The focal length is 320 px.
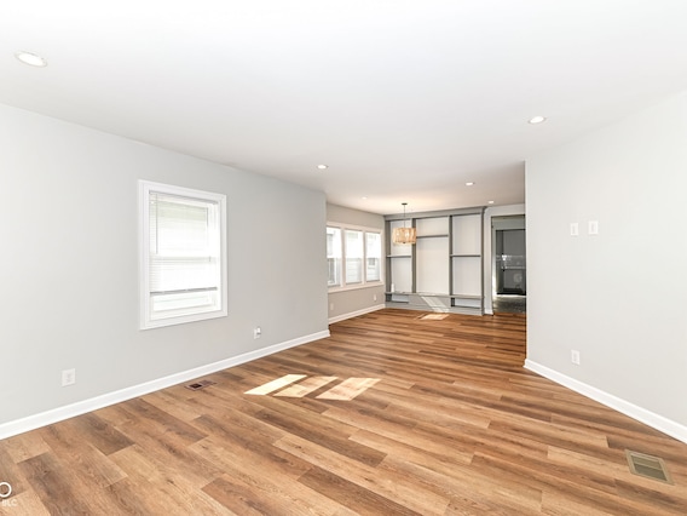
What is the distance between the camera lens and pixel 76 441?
97.7 inches

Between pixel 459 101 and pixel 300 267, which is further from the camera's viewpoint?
pixel 300 267

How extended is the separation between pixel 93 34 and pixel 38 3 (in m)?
0.23

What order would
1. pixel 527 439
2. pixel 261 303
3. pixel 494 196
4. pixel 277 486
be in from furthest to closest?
pixel 494 196, pixel 261 303, pixel 527 439, pixel 277 486

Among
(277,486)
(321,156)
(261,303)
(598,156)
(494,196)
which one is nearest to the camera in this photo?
(277,486)

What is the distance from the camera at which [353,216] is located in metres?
7.72

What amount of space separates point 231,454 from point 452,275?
6.89 meters

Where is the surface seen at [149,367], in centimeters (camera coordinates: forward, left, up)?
(342, 202, -114)

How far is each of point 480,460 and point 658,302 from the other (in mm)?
1887

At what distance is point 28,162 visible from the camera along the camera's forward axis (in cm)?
270

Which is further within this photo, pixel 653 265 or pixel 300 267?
pixel 300 267

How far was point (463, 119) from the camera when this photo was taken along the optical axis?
2.78m

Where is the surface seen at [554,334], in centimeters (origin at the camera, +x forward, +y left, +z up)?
(352, -231, -84)

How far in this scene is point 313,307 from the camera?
5.59 m

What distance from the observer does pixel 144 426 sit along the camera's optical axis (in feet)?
8.81

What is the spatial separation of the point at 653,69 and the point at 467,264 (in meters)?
6.17

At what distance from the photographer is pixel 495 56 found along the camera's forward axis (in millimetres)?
1897

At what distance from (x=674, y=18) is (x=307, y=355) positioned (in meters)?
4.54

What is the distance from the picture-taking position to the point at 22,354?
264 centimetres

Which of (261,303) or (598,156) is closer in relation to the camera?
(598,156)

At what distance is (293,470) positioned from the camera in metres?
2.10

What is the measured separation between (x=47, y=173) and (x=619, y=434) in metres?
5.05

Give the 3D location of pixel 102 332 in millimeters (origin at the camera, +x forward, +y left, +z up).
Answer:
(3083, 2262, -699)
